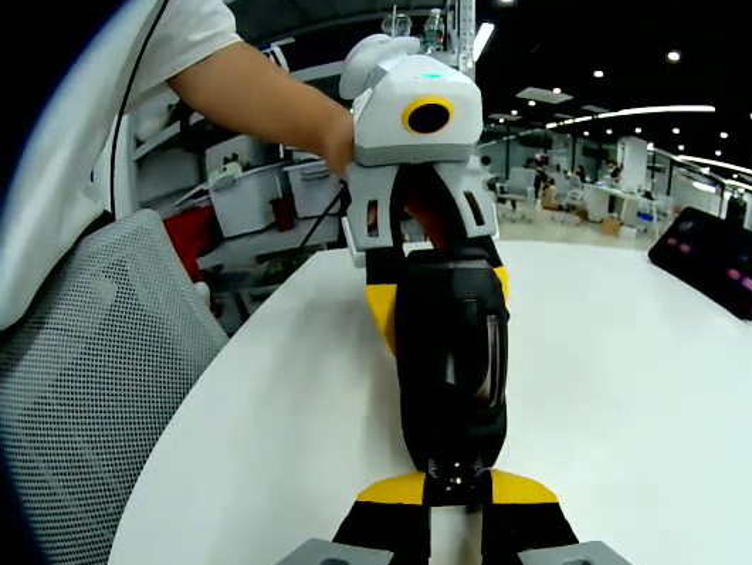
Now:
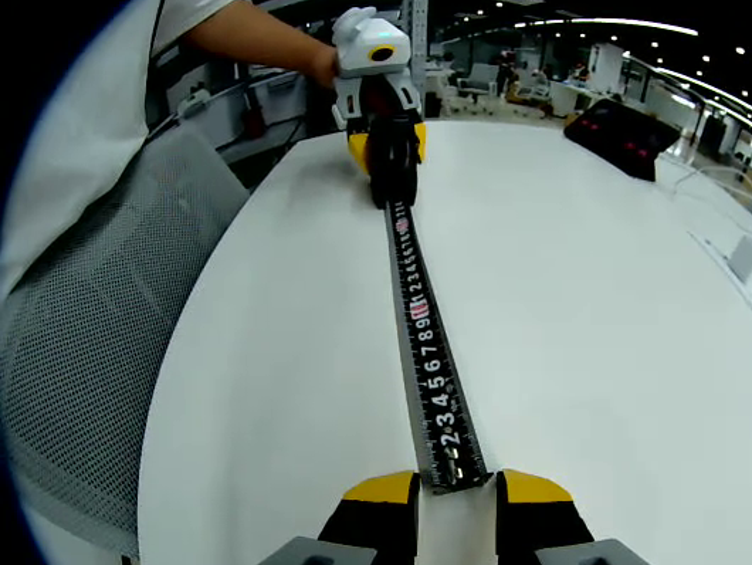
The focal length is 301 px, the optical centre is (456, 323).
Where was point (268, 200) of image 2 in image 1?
[235, 369]
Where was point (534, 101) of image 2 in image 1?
[569, 206]
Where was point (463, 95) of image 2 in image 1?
[501, 202]
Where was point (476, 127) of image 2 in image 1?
[542, 251]
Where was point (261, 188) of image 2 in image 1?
[238, 332]
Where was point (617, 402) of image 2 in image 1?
out of view
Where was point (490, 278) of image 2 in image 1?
out of view
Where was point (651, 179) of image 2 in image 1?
out of view
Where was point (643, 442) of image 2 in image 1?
out of view
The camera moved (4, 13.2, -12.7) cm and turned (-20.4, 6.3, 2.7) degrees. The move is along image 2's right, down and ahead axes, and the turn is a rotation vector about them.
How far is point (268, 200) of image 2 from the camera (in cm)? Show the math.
Match in image 1: (235, 369)
Lens distortion: too large to triangulate
Depth by eye ≈ 29.8 cm
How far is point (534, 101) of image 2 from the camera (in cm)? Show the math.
Match in image 1: (569, 206)
Lens distortion: too large to triangulate
Depth by eye ≈ 380.0 cm
